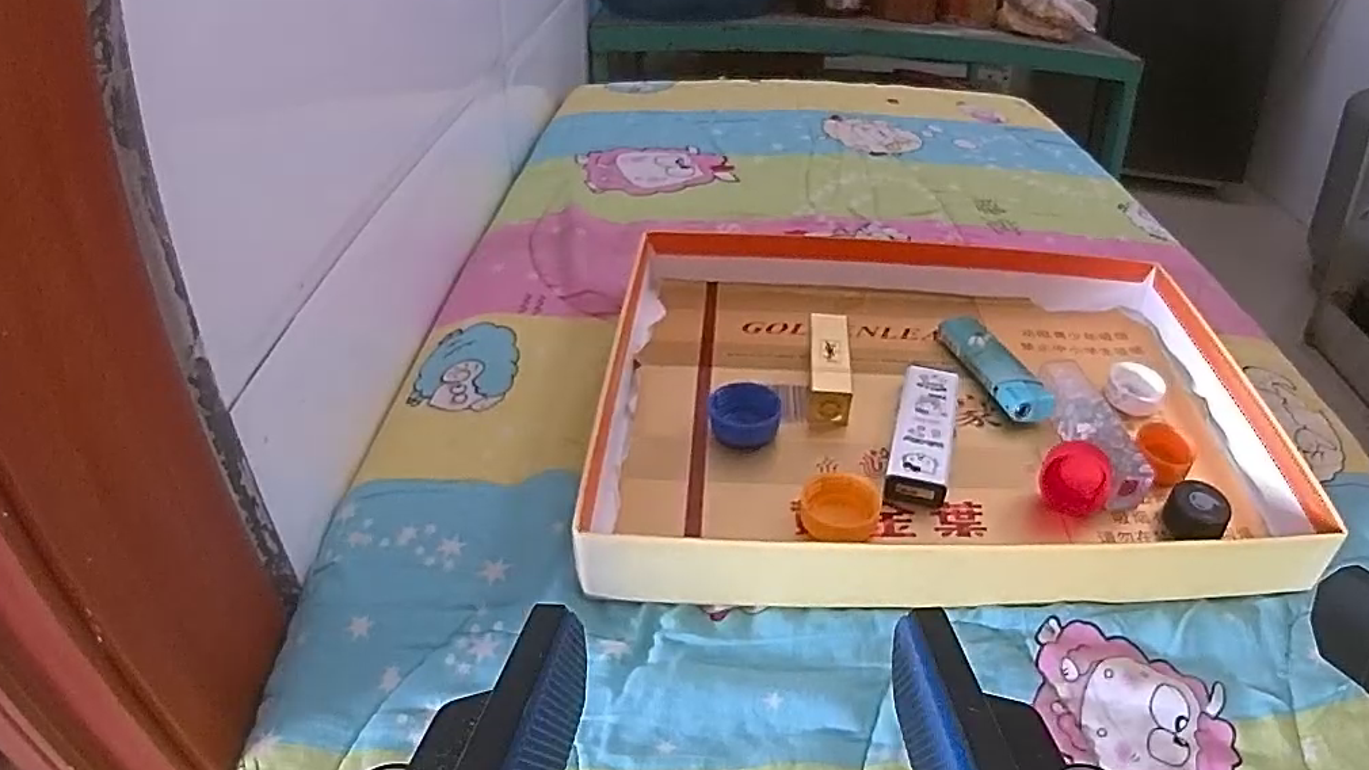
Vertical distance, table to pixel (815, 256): 0.022 m
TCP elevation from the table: 0.121 m
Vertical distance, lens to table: 0.228 m
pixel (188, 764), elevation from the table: 0.000 m
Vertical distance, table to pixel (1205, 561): 0.023 m
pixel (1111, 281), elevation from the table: 0.021 m
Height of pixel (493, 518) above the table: 0.000 m
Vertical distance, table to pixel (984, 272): 0.018 m
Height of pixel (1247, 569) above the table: 0.017 m
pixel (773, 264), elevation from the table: 0.017 m
